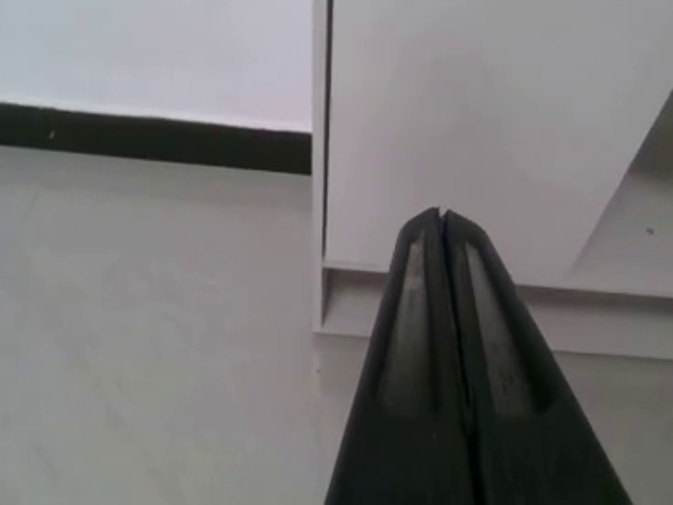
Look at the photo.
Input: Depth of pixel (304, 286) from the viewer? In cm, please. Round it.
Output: 67 centimeters
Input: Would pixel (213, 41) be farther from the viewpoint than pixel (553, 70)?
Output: Yes
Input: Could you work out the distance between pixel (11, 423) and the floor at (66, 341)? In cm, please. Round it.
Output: 9 centimeters
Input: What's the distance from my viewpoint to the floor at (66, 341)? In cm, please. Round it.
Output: 62 centimeters
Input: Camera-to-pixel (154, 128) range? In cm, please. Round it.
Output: 72 centimeters
